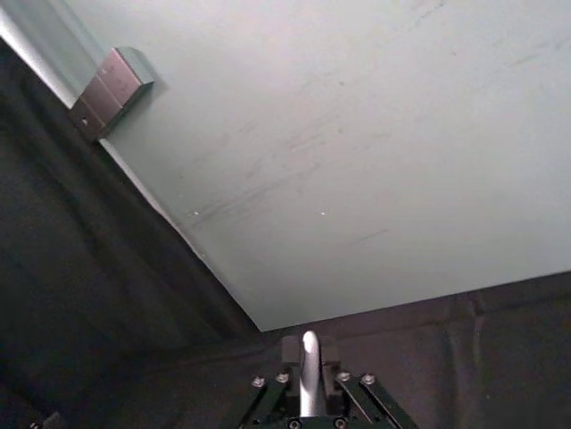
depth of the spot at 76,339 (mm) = 854
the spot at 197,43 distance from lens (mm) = 688
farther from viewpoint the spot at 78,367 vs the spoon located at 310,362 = spot at 78,367
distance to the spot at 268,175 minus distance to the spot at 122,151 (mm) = -135
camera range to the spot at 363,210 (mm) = 742
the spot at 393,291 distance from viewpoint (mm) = 824
